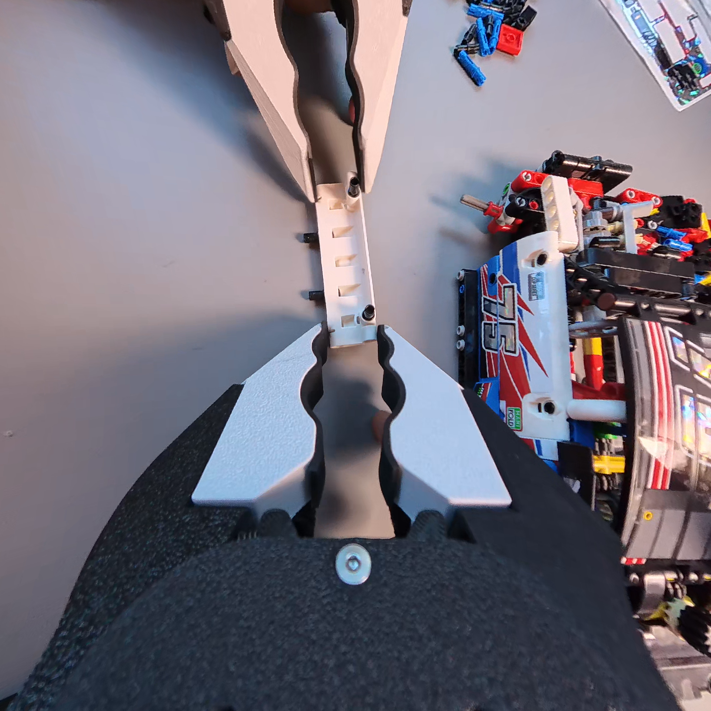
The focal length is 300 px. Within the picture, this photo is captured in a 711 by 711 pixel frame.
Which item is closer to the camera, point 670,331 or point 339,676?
point 339,676

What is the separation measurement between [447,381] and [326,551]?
6.3 cm

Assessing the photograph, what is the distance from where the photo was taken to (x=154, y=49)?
0.17 metres

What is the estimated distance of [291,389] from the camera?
9.3 centimetres

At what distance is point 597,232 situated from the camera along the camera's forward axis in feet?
0.50

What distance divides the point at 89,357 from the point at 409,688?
169 mm

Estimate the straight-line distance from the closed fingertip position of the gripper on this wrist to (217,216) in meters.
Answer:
0.09

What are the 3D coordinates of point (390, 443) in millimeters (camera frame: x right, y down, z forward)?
(9, 22, 76)

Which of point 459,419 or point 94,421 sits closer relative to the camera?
point 459,419

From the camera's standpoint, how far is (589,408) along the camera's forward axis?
0.358ft

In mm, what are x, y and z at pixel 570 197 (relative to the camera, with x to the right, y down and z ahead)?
(105, -77, 145)

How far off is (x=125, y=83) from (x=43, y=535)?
223mm

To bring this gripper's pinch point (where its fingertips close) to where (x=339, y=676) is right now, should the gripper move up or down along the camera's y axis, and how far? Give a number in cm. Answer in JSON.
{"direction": "down", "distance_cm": 5.6}

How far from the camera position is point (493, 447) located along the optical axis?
0.245ft

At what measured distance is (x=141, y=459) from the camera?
0.13 meters

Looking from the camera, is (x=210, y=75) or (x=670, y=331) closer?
(x=670, y=331)

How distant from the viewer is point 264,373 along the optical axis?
0.326 feet

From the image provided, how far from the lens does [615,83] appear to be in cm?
21.6

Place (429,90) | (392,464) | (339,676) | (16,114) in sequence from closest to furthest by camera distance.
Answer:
(339,676)
(392,464)
(16,114)
(429,90)

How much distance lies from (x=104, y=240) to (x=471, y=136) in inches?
8.55

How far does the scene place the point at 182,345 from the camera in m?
0.14

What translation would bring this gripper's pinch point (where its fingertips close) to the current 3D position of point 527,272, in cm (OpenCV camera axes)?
(7.7, -2.3, -2.0)

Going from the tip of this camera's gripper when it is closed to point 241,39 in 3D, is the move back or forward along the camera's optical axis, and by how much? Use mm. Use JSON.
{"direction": "back", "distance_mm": 37}

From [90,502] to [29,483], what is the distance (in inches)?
1.01

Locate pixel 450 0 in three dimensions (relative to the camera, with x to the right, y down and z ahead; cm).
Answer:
(6.5, -24.1, 20.3)

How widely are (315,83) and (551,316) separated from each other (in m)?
0.19

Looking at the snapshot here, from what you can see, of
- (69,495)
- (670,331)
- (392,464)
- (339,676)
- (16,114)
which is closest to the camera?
(339,676)
